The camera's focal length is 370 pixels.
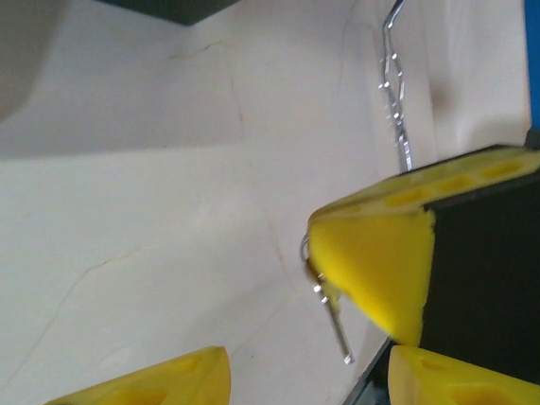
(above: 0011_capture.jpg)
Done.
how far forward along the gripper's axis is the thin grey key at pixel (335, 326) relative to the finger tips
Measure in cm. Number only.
12.3

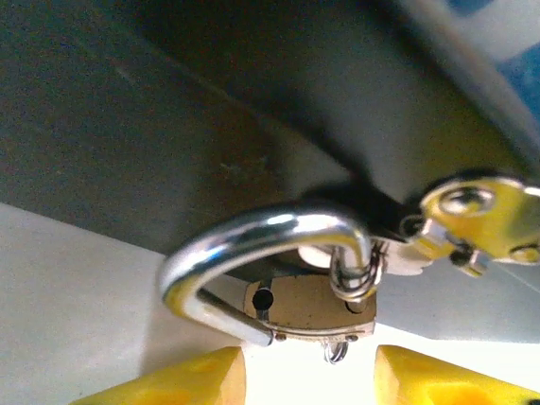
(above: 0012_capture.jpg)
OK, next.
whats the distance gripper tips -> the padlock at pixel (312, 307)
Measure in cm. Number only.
1.4

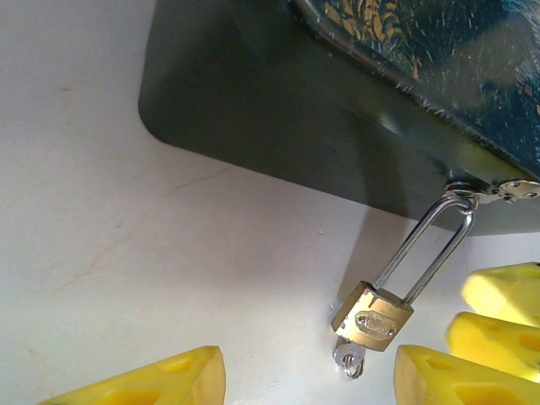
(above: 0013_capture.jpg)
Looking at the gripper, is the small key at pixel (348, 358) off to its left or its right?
right

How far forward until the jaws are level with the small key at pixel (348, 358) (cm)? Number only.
6.6

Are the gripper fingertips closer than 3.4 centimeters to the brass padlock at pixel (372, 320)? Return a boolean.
false

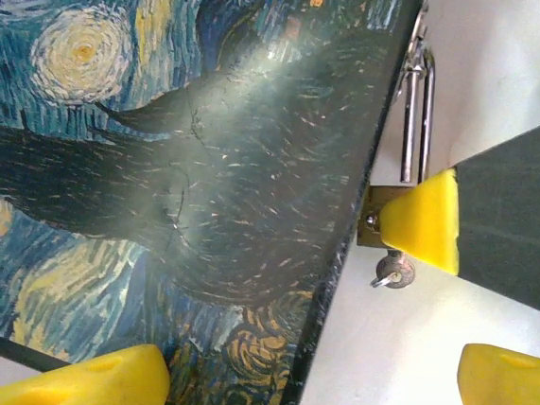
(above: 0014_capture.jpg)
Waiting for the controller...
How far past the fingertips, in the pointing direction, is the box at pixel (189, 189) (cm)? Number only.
2.4

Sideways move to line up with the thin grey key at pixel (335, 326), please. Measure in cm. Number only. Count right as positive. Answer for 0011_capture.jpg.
+1.9

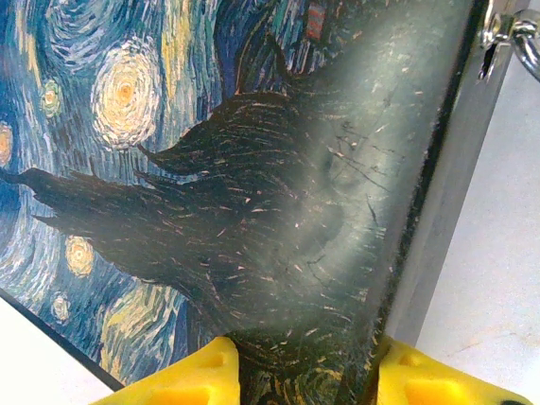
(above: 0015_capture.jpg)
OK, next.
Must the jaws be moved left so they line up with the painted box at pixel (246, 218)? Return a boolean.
true

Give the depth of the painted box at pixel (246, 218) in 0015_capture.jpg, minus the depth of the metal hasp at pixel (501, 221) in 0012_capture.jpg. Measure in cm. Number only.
3.2

